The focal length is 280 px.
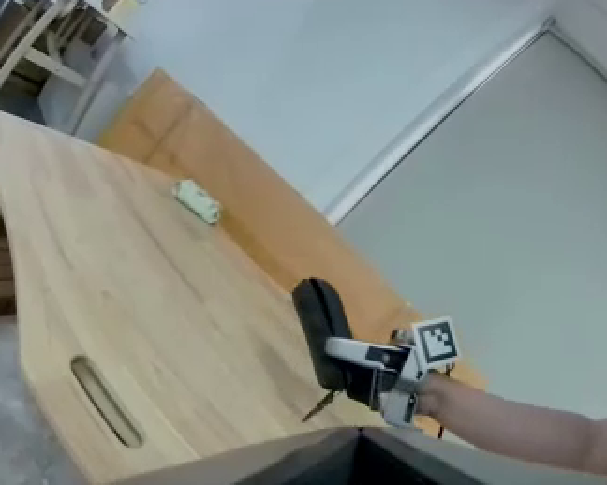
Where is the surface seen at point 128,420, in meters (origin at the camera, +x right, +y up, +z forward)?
(-0.195, -0.178, 0.246)

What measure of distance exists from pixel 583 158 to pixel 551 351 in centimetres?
87.4

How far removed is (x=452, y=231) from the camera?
3.309 feet

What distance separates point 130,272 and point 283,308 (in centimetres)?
45.3

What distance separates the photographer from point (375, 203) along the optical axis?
1.12 meters

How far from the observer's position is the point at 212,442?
0.949 ft

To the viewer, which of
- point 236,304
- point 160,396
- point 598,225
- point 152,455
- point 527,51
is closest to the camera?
point 152,455

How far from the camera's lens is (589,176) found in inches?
33.59

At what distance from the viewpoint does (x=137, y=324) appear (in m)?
0.37

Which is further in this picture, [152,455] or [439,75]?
[439,75]

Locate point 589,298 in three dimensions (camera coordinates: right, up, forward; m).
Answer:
(1.173, -0.188, 0.789)

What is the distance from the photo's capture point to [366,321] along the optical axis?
2.848ft

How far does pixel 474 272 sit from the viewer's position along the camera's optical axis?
958 mm

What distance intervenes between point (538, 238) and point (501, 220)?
0.18m

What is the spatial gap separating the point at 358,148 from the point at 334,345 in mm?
804

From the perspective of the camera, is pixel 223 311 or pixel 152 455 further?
pixel 223 311

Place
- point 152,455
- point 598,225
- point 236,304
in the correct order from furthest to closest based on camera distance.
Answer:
point 598,225
point 236,304
point 152,455

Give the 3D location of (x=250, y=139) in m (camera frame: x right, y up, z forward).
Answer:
(-0.217, 0.413, 1.135)

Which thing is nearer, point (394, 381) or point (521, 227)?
point (394, 381)

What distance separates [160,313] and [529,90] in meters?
1.58

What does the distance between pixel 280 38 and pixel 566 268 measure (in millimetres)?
1585

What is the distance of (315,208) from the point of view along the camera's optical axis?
98.6cm

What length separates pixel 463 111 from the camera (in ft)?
3.51
